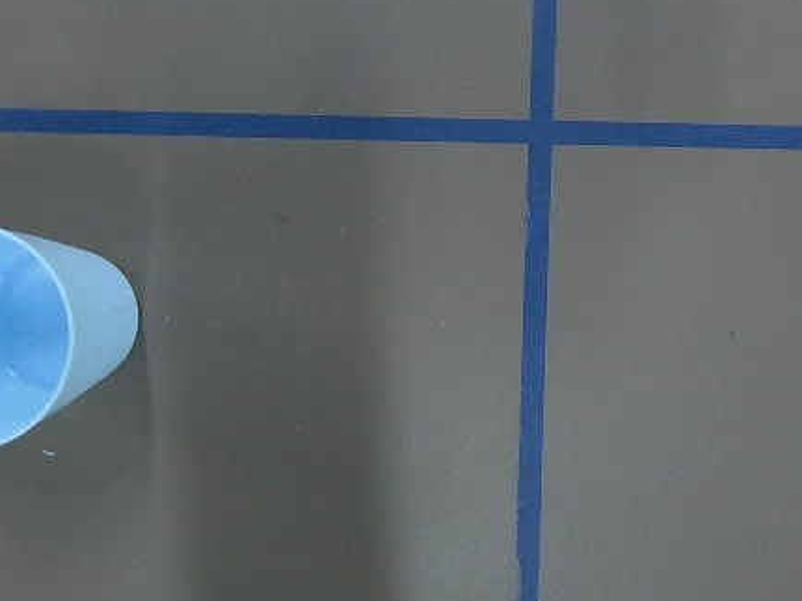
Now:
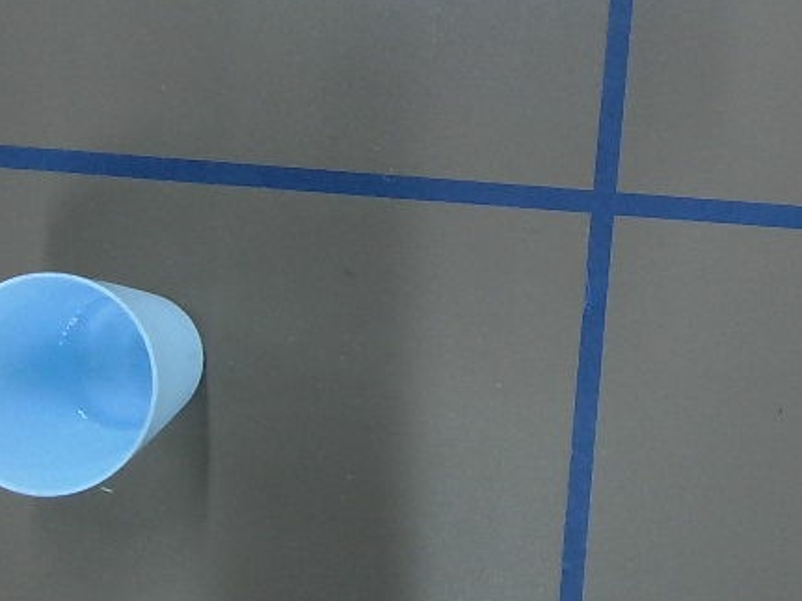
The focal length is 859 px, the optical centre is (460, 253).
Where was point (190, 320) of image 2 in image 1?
[122, 275]
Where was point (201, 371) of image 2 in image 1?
[137, 326]
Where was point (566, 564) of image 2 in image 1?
[522, 504]
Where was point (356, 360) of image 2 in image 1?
[296, 307]
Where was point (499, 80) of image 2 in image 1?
[427, 12]
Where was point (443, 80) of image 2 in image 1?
[370, 15]
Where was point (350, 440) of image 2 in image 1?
[295, 389]
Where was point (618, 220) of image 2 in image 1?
[557, 149]
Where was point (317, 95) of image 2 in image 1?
[240, 37]
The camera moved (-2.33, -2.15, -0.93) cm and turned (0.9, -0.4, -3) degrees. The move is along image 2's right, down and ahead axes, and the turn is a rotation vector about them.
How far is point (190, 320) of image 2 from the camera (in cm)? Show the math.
Same point in image 1: (122, 275)
Lens distortion: small
Corrected for the turn = (122, 275) rotated by (-0.9, 0.4, 3) degrees = (128, 271)
Disparity in x = 128 - 190 = -62 px
Pixels from centre = 128 - 460 = -332 px
Depth = (focal length * move right - pixels from centre * move ahead) / disparity = (859 * (-2.33) - (-332) * (-0.93)) / (-62) = (-2001.47 - 308.76) / (-62) = -2310.23 / (-62) = 37.3 cm
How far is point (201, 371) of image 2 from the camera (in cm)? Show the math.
Same point in image 1: (137, 326)
Lens distortion: small
Corrected for the turn = (137, 326) rotated by (-0.9, 0.4, 3) degrees = (140, 323)
Disparity in x = 140 - 201 = -61 px
Pixels from centre = 140 - 460 = -320 px
Depth = (focal length * move right - pixels from centre * move ahead) / disparity = (859 * (-2.33) - (-320) * (-0.93)) / (-61) = (-2001.47 - 297.6) / (-61) = -2299.07 / (-61) = 37.7 cm
